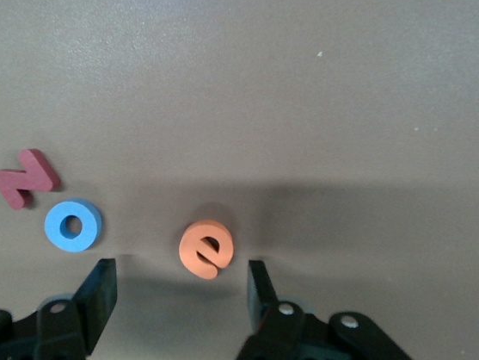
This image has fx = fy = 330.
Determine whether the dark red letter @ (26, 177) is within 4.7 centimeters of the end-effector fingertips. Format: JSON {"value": false}
